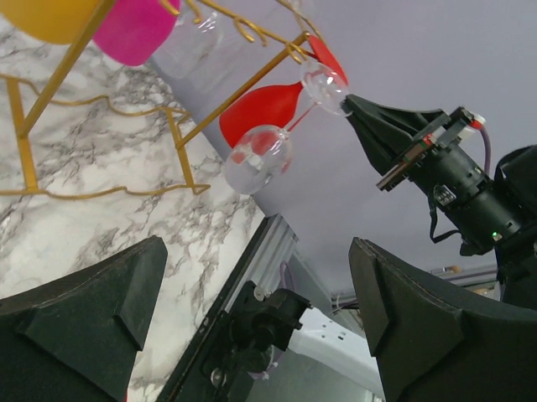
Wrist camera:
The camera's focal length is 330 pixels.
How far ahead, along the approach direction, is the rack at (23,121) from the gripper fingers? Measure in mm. 250 mm.
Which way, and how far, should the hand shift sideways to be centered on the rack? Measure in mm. 294 mm to the left.
